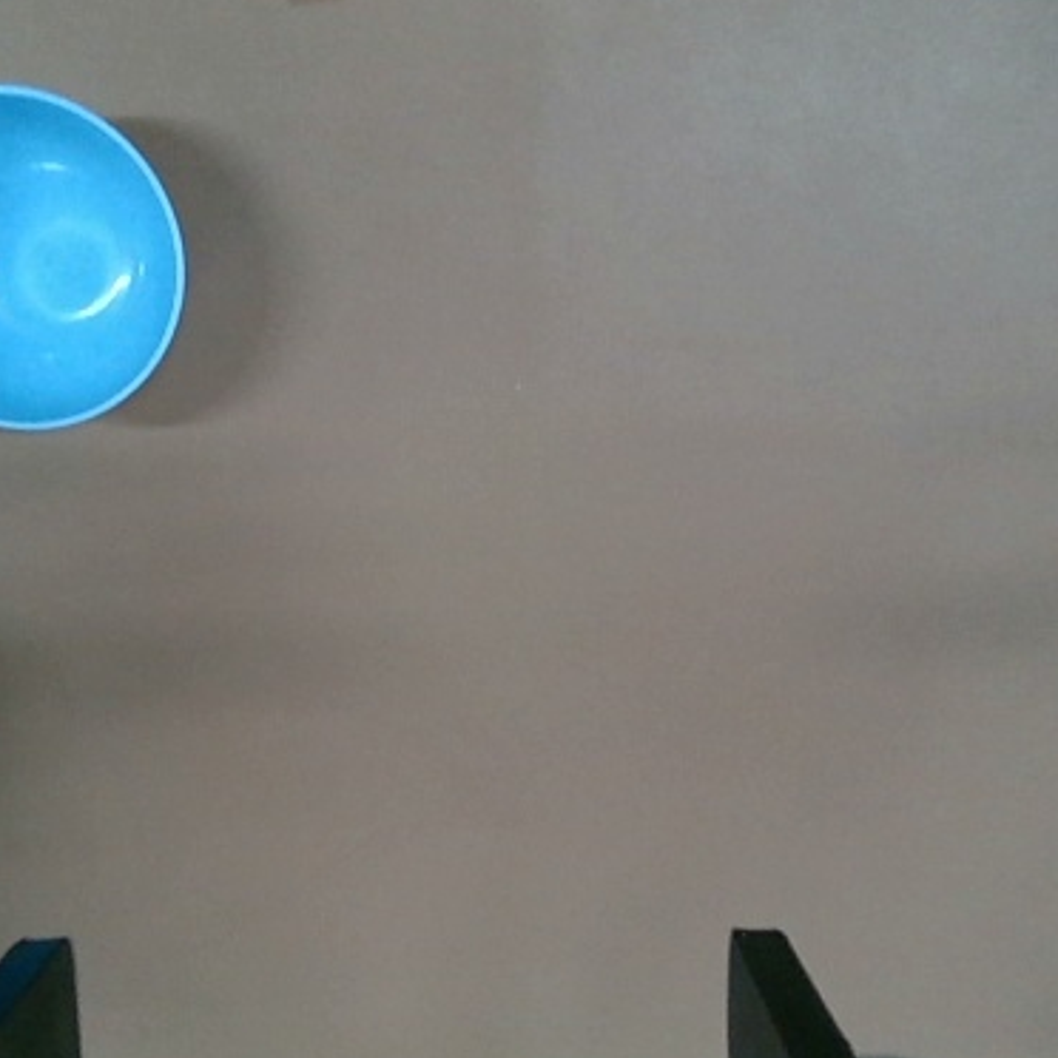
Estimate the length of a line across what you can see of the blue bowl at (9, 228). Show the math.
Actual size ≈ 13.5 cm
Edge pixels: (14, 86), (14, 428)
Apparent size = 428 - 86 = 342 px
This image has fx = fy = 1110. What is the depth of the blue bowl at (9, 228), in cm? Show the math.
Distance = focal length × actual size / apparent size = 1110 × 13.5 / 342 = 43.8 cm
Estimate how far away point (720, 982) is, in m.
0.606
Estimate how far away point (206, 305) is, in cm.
50.4
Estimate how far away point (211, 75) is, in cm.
47.9
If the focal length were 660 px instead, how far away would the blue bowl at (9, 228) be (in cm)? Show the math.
Distance = focal length × actual size / apparent size = 660 × 13.5 / 342 = 26.1 cm
